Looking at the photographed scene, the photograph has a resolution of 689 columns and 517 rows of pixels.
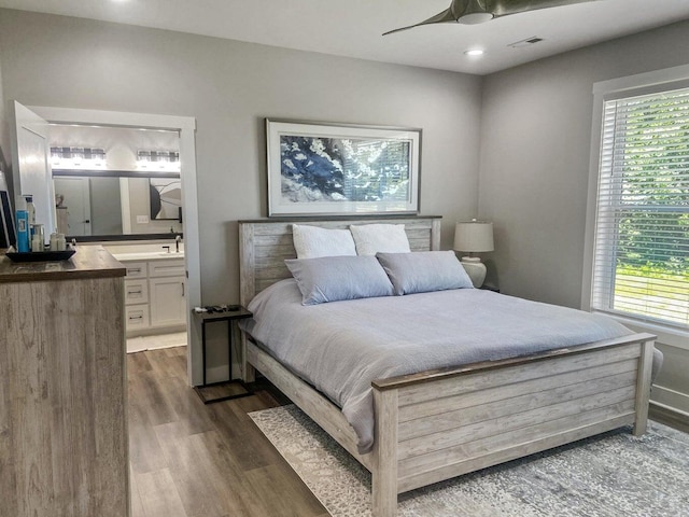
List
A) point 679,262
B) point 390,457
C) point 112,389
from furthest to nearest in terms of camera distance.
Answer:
point 679,262 → point 390,457 → point 112,389

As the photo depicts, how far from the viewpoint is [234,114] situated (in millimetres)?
4016

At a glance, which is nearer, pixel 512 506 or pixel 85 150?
pixel 512 506

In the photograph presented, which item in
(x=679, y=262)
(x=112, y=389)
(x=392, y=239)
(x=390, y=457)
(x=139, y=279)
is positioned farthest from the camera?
(x=139, y=279)

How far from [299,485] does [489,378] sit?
3.74 ft

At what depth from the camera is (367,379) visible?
2432mm

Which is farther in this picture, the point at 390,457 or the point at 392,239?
the point at 392,239

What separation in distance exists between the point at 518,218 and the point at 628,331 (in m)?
1.75

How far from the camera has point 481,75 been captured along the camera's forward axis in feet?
16.7

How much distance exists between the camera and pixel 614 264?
3.97m

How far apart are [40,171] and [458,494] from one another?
3.22m

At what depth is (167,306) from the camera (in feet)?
18.0

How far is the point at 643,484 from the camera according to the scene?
266 cm

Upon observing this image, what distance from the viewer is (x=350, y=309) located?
11.2 ft

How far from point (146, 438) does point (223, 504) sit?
0.96m

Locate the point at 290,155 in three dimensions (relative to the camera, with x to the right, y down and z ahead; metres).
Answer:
(-0.46, -0.86, 4.24)

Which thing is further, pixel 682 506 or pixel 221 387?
pixel 221 387

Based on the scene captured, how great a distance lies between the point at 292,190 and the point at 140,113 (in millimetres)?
1296

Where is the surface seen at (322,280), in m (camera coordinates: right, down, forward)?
(-0.16, 0.16, 3.66)

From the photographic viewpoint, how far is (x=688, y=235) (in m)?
3.46

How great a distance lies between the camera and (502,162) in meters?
4.94

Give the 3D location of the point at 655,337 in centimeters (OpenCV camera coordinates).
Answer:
(193, 49, 315)

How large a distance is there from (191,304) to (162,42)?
197cm
